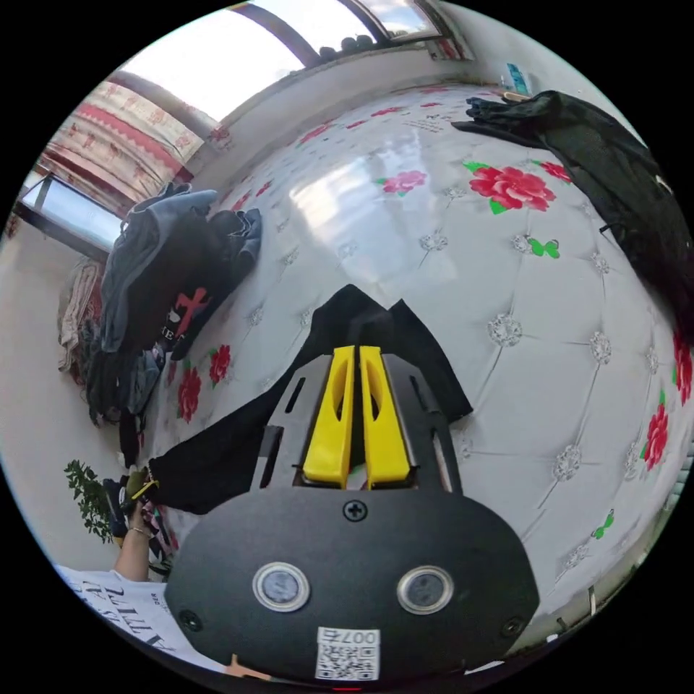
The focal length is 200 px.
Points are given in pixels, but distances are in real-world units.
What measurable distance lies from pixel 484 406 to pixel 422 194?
35.9cm

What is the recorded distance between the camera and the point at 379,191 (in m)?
0.34

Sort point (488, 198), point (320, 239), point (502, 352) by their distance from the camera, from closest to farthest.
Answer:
1. point (502, 352)
2. point (488, 198)
3. point (320, 239)

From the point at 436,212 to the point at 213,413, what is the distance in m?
0.57

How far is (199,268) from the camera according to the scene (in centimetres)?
38.2

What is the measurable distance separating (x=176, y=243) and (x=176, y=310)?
0.19 meters

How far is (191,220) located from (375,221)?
38.2cm

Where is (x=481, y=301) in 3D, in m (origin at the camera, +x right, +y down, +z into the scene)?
(0.160, -0.060, 0.203)

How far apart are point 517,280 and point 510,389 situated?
0.441 feet

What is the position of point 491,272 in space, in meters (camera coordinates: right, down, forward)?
(0.183, -0.100, 0.204)

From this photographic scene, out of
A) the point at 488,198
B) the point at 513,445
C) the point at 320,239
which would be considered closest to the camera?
the point at 513,445

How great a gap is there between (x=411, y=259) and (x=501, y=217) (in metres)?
0.17

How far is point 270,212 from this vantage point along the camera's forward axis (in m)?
0.53

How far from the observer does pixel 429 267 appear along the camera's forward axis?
0.806ft

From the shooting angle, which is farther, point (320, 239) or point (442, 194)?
point (320, 239)

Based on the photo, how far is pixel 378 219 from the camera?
312 mm

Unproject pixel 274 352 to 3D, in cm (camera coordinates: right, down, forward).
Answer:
(-12.0, -0.1, 33.1)

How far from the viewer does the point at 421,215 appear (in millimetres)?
273

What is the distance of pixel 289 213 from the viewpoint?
466 millimetres

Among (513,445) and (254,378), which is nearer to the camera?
(513,445)

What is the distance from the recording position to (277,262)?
1.341 feet

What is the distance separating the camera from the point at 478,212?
229mm

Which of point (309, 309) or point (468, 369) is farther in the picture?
point (309, 309)
